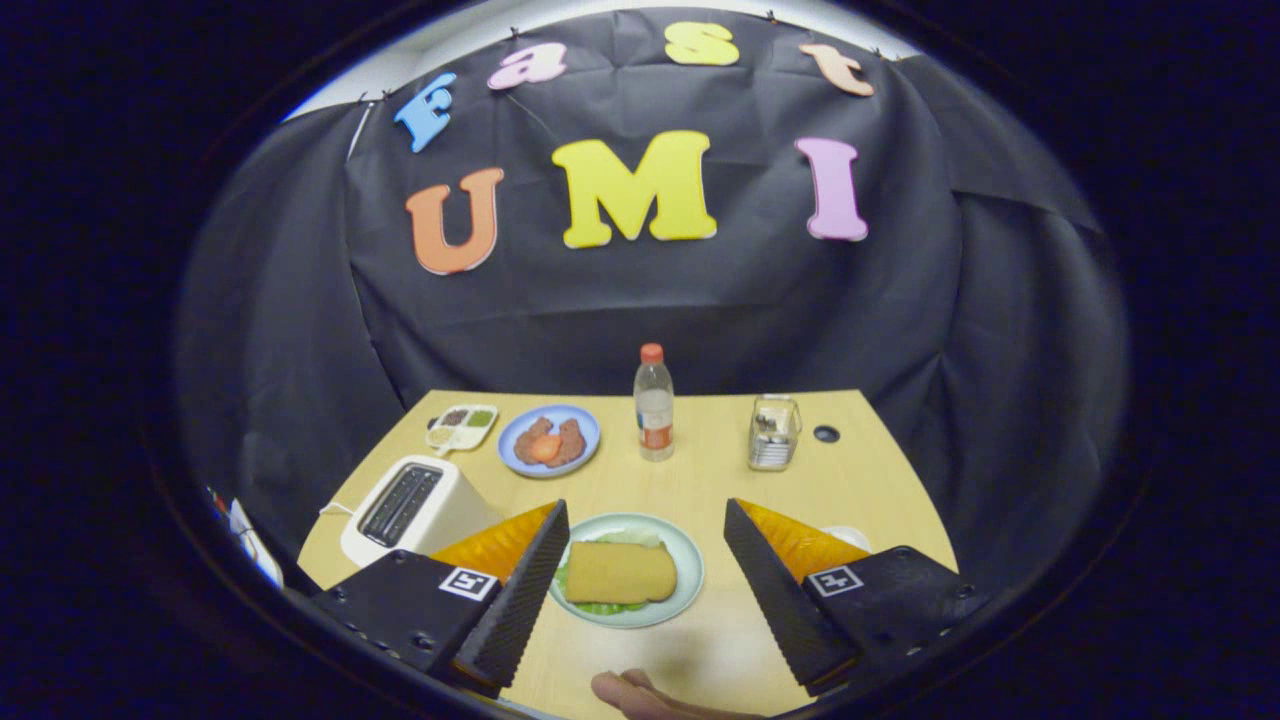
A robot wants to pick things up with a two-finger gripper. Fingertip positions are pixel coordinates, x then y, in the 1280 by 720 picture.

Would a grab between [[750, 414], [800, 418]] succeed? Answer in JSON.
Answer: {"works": true}

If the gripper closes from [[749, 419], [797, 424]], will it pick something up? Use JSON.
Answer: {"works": true}

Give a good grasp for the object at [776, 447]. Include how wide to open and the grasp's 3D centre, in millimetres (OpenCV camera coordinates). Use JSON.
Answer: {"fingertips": [[748, 424], [800, 427]], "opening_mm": 90, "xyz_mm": [207, 115, 498]}

